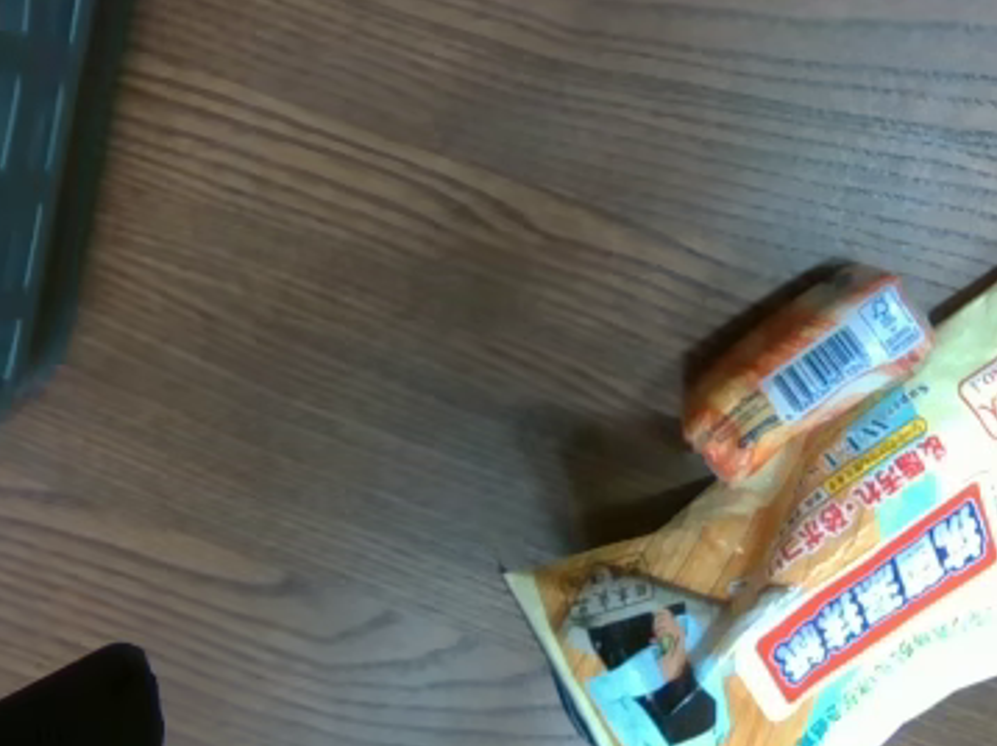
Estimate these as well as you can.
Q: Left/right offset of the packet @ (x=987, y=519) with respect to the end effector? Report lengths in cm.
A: 11.6 centimetres to the right
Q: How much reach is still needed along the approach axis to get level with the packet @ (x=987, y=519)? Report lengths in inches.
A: 6.5 inches
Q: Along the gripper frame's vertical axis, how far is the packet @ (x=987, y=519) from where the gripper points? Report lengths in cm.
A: 9.2 centimetres down
